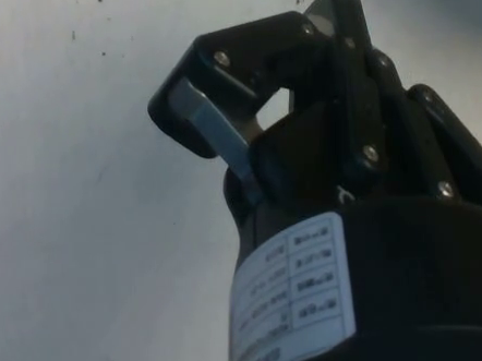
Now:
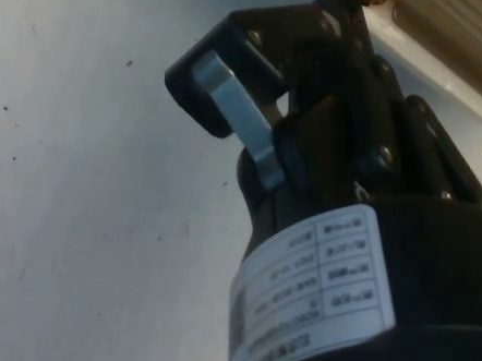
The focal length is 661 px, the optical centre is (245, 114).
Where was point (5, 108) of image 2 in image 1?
[100, 0]
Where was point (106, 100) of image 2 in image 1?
[201, 1]
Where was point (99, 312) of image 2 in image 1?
[174, 221]
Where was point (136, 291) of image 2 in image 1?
[213, 204]
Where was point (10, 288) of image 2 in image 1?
[88, 188]
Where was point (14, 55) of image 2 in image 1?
out of view
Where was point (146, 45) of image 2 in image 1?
out of view
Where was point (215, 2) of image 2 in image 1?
out of view
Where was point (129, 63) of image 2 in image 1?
out of view
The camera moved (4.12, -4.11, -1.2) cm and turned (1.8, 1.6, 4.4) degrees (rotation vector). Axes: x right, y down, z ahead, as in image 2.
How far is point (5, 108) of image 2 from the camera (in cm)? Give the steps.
In image 1: (100, 0)
Lens distortion: small
With the camera's turn undone = (100, 0) rotated by (-1.8, -1.6, -4.4) degrees = (74, 33)
Disparity in y = 33 - 108 = -75 px
Pixels from centre = 33 - 114 = -81 px
Depth = (focal length · move down - pixels from centre · move ahead) / disparity = (661 · (-4.11) - (-81) · (-1.2)) / (-75) = (-2716.71 - 97.2) / (-75) = -2813.91 / (-75) = 37.5 cm
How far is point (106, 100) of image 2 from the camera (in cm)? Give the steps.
In image 1: (201, 1)
Lens distortion: small
With the camera's turn undone = (201, 1) rotated by (-1.8, -1.6, -4.4) degrees = (175, 26)
Disparity in y = 26 - 100 = -74 px
Pixels from centre = 26 - 114 = -88 px
Depth = (focal length · move down - pixels from centre · move ahead) / disparity = (661 · (-4.11) - (-88) · (-1.2)) / (-74) = (-2716.71 - 105.6) / (-74) = -2822.31 / (-74) = 38.1 cm
